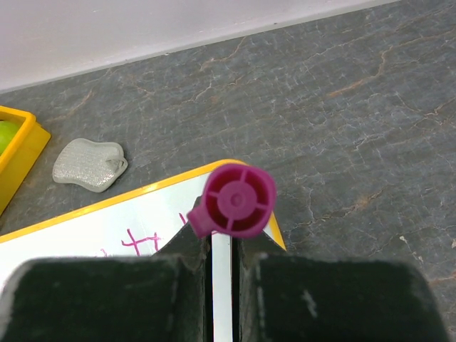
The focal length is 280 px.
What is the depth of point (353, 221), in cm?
33.2
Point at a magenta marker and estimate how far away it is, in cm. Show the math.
Pixel: (235, 208)
Opposite edges: (201, 200), (274, 200)
Apparent span = 274 - 201 = 73 px
Real span ≈ 1.9 cm
Distance = focal length * real span / apparent span = 280 * 1.9 / 73 = 7.3 cm
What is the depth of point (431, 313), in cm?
3.1
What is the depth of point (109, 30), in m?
0.563
